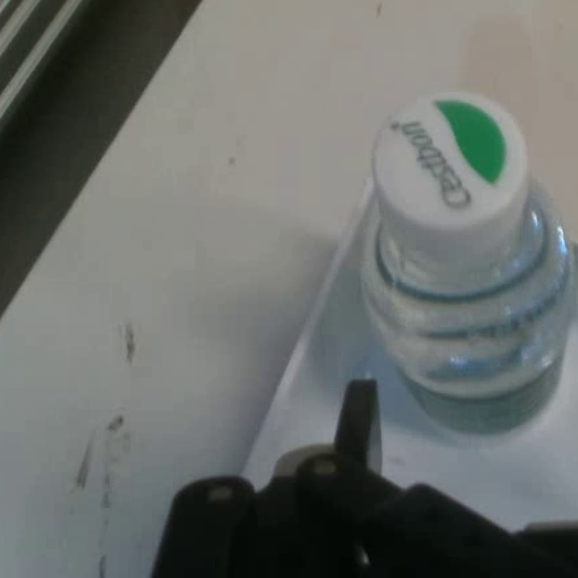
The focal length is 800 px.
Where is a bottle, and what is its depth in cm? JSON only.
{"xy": [467, 288], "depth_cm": 19.1}
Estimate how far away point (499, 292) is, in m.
0.194
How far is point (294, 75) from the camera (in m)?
0.402
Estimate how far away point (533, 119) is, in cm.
37.7
